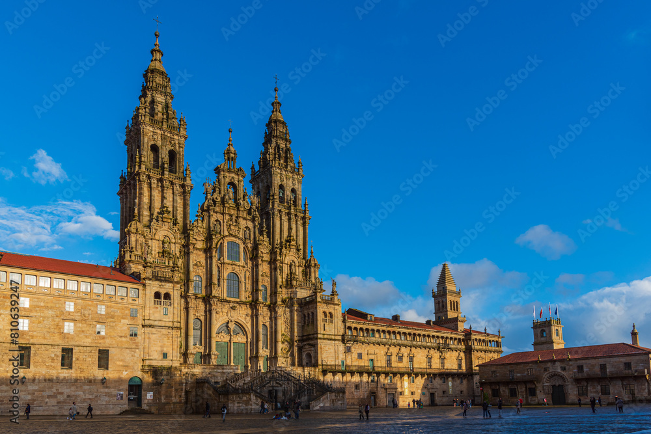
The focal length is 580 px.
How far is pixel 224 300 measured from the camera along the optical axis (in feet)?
248

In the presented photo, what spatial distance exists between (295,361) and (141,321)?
988 inches

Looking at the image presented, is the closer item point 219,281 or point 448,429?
point 448,429

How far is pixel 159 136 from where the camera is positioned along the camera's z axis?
78750mm

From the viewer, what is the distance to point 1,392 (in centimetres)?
5047

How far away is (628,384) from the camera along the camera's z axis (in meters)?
74.7

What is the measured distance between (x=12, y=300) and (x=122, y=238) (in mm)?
23702

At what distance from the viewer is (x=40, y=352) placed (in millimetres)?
53281

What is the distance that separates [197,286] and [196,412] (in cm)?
1713

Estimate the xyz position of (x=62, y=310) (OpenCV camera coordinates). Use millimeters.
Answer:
(-24953, 8843, 55562)

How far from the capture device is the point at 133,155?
79.0 metres

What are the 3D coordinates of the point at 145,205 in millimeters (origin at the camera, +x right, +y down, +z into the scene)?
(-22831, -1404, 74188)

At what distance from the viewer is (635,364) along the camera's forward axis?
74.2m

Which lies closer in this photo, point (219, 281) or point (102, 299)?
point (102, 299)

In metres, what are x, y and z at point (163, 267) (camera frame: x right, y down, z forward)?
(-18.55, 5.80, 66.81)

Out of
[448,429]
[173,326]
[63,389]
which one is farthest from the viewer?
[173,326]

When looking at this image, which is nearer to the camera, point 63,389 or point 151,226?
point 63,389

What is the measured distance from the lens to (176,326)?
66.2 metres

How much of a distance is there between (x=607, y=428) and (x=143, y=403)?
143ft

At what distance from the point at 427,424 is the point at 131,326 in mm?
33199

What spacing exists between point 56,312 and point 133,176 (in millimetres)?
25415

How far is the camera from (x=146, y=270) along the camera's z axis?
2542 inches

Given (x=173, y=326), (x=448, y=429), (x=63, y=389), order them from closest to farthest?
(x=448, y=429) → (x=63, y=389) → (x=173, y=326)
